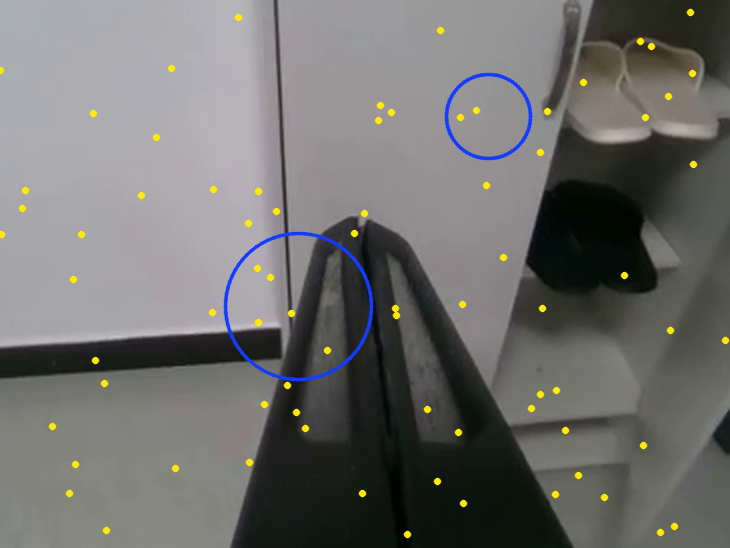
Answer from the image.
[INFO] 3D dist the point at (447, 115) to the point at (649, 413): 611 mm
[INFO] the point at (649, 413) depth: 973 mm
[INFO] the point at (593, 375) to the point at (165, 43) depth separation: 237 mm
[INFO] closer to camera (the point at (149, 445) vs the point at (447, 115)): the point at (447, 115)
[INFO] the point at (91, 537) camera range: 931 mm
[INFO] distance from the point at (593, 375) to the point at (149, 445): 700 mm
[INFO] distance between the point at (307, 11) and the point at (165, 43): 362 mm
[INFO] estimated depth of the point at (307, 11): 500 mm
